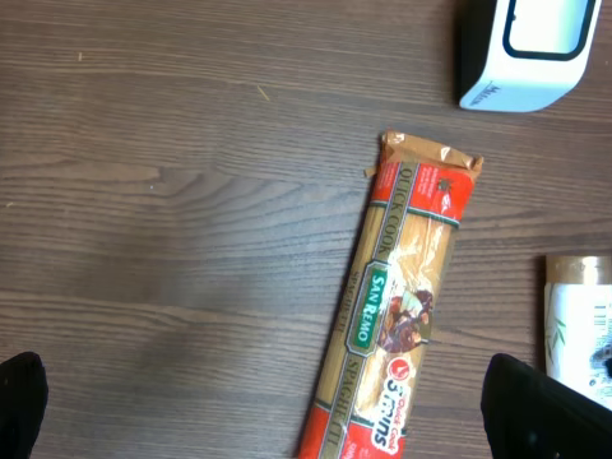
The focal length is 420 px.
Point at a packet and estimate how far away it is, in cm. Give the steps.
Position in the image: (429, 172)
Opposite edges: (343, 293), (432, 317)
Size in the image = √((432 - 343)² + (317 - 293)²) = 92 px
Physical size ≈ 7.6 cm
Depth = focal length · physical size / size in the image = 420 · 7.6 / 92 = 34.7 cm
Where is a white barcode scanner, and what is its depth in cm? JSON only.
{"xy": [525, 37], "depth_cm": 34.5}
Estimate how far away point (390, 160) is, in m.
0.380
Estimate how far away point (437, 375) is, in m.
0.385
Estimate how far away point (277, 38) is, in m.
0.402
